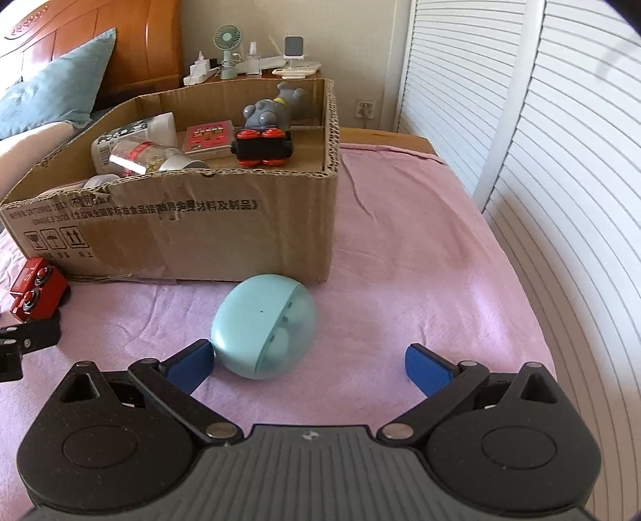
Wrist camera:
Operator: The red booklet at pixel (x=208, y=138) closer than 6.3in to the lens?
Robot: No.
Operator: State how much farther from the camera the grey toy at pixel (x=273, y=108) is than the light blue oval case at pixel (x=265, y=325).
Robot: 5.4in, approximately.
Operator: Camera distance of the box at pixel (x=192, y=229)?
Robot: Around 5.7in.
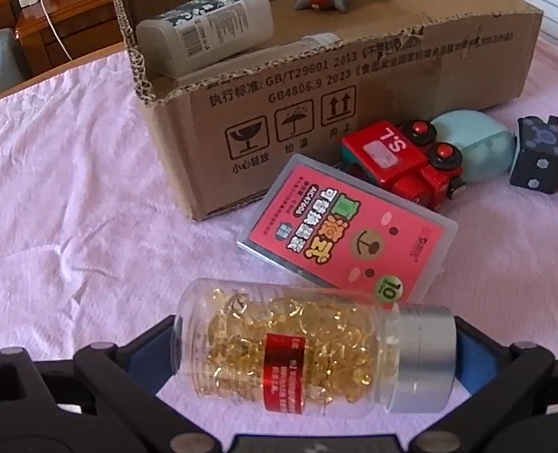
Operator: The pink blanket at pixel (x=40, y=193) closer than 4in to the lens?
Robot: No.
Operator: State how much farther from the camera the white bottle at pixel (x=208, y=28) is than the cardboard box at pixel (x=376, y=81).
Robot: 2.3in, approximately.
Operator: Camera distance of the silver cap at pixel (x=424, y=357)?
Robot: Around 4.5in.
